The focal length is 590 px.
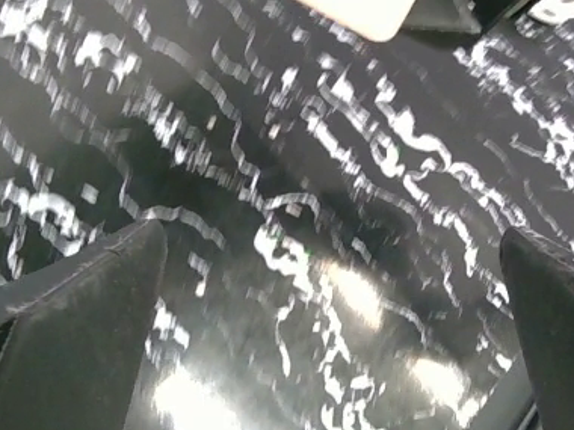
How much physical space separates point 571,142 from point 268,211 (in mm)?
336

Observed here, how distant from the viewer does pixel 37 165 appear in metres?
0.39

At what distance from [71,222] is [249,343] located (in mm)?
137

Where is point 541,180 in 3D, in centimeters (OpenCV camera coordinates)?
(23.9, -3.2, 53.4)

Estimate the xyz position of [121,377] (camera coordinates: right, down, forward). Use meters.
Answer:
(-0.035, 0.034, 0.131)

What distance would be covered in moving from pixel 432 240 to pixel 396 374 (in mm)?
112

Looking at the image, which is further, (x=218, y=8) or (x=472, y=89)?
(x=472, y=89)

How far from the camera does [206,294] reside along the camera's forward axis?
1.303 ft

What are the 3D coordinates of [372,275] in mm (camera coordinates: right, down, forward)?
(64, 45, 442)

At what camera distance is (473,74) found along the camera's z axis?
1.825ft

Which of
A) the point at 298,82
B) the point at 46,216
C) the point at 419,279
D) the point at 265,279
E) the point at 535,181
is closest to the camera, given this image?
the point at 46,216

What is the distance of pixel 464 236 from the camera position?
0.48 meters

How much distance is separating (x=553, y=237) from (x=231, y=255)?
29.4 centimetres

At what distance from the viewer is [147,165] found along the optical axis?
0.42 meters

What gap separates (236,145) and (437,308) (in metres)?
0.20

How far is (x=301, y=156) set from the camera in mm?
460

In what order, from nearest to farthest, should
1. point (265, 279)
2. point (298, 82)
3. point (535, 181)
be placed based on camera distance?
point (265, 279) → point (298, 82) → point (535, 181)

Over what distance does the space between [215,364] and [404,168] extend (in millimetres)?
221

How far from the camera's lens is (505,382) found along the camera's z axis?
0.45 metres

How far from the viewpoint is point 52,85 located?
1.365 feet

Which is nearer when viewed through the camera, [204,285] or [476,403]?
[204,285]

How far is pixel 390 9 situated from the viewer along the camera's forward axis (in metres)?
0.21

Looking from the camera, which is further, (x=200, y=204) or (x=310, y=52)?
(x=310, y=52)
